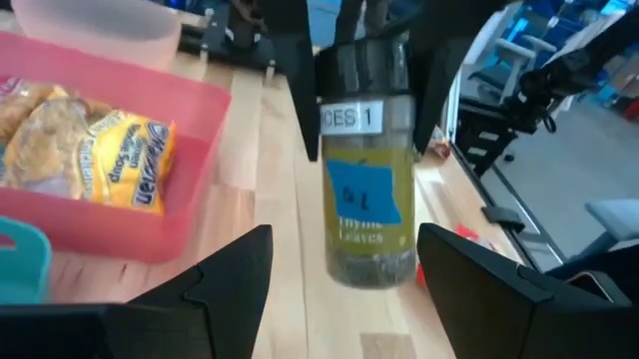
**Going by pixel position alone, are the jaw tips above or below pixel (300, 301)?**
The jaw tips appear above pixel (300, 301) in the picture.

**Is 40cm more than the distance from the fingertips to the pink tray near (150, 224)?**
Yes

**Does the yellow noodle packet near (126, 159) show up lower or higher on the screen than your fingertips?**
The yellow noodle packet near (126, 159) is higher in the camera image.

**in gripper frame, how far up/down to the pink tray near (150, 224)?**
It's 4.2cm down in the gripper's frame.

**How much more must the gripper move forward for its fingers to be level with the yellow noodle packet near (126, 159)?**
15.5cm ahead.

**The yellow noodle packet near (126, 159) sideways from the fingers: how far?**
For the yellow noodle packet near (126, 159): 16.9cm left.

